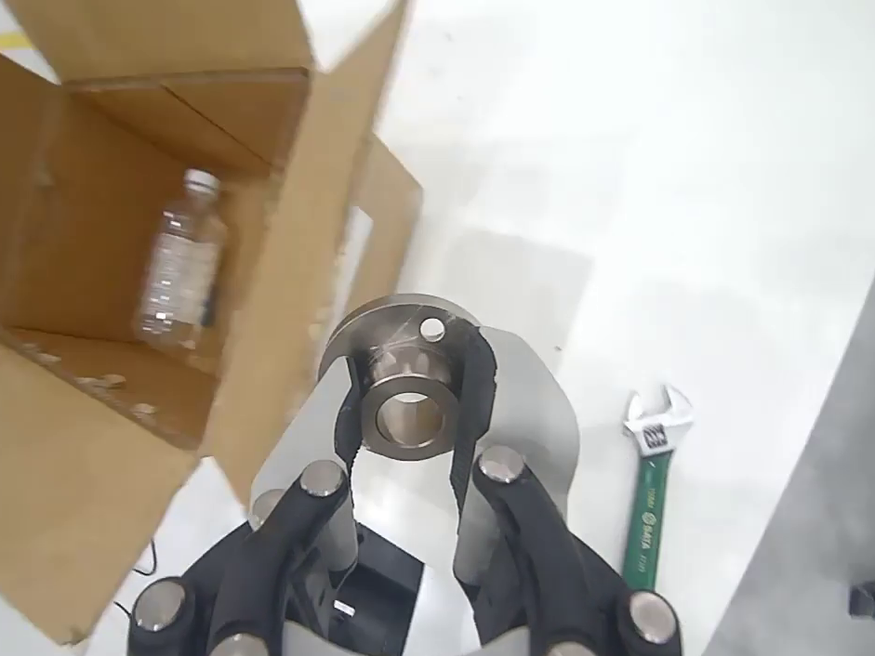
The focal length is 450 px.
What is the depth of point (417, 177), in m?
0.40
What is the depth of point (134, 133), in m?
0.43
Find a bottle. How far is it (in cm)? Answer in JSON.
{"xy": [175, 304], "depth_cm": 45.1}
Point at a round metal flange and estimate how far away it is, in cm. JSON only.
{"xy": [406, 345], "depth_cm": 12.5}
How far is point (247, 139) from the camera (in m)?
0.37
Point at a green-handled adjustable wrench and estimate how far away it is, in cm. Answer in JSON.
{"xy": [658, 434], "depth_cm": 30.0}
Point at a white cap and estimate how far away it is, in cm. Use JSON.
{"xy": [195, 178], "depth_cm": 44.4}
